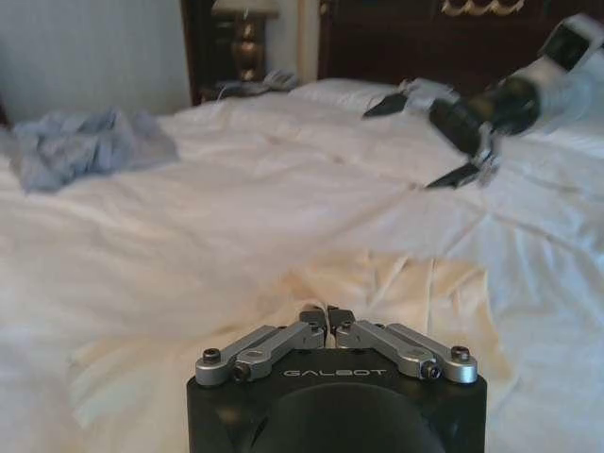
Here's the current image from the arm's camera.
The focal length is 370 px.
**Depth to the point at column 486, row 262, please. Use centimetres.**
64.7cm.

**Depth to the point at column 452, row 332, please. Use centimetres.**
49.5cm.

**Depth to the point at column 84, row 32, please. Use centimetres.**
286.5cm.

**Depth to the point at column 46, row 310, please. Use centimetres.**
49.8cm.

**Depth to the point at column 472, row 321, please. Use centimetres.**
50.8cm.

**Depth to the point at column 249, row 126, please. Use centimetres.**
140.3cm.

